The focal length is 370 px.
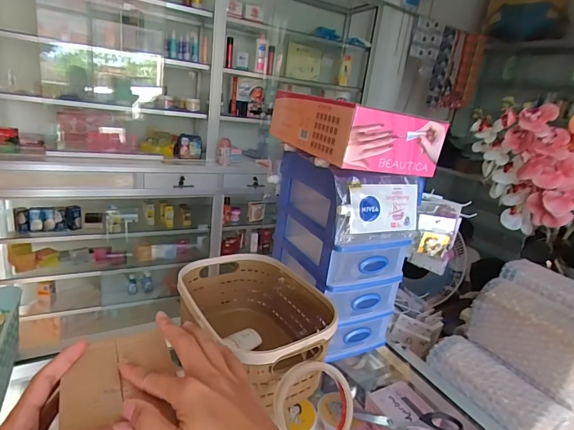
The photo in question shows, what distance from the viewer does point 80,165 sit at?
1.628 metres

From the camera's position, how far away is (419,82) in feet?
8.066

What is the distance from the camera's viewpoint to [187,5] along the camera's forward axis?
170.4 cm

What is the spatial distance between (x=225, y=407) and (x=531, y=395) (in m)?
0.424

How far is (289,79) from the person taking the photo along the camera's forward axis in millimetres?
2134

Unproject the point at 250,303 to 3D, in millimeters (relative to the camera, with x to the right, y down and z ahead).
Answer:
(-59, 141, 585)

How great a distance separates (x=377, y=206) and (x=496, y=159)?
2.678 ft

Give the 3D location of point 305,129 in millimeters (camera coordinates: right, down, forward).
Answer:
(23, -108, 460)

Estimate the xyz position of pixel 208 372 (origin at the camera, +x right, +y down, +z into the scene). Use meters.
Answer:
(-0.061, 0.123, 0.285)

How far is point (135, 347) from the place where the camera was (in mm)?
331

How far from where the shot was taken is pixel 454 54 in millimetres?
2397

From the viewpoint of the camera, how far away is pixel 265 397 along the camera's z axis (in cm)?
40.1

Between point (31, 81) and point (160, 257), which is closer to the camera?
point (31, 81)

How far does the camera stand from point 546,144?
0.912 m

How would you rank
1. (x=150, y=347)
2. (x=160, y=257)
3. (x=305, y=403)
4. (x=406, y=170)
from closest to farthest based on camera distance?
(x=150, y=347) → (x=406, y=170) → (x=305, y=403) → (x=160, y=257)

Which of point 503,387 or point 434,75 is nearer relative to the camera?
point 503,387

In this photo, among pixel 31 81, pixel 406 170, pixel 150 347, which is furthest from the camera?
pixel 31 81

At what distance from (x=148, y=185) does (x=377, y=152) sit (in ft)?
4.562

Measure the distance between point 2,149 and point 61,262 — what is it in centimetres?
51.4

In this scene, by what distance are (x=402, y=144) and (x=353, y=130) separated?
7.0 centimetres

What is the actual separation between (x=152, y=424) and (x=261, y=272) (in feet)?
1.108

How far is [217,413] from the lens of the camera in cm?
25.5
